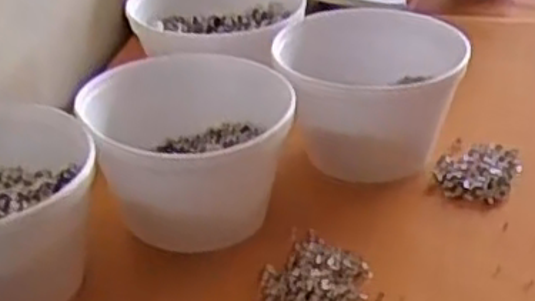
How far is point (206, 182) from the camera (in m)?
0.508
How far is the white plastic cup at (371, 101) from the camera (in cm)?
62.1
